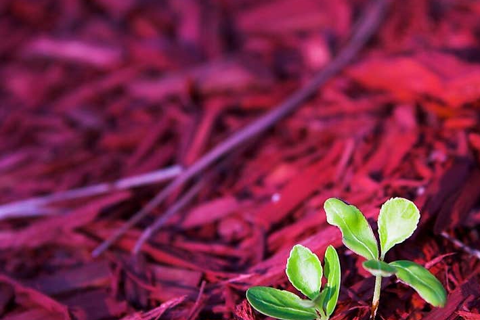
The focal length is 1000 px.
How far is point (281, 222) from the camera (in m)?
0.296
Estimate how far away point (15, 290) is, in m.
0.291
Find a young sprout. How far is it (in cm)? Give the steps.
Position in the image: (388, 237)
Edge pixels: (340, 199), (439, 306)
Size in pixels = sqrt((439 - 340)^2 + (306 - 199)^2) = 146 px
Actual size: about 3.7 cm
Distance = focal length * actual size / size in pixels = 1000 * 3.7 / 146 = 25.3 cm
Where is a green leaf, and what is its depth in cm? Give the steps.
Position in the image: (332, 280)
Edge pixels: (330, 316), (332, 245)
Size in pixels = sqrt((332 - 330)^2 + (316 - 245)^2) = 71 px
Actual size: about 1.8 cm
Distance = focal length * actual size / size in pixels = 1000 * 1.8 / 71 = 25.4 cm
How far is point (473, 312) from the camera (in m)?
0.259
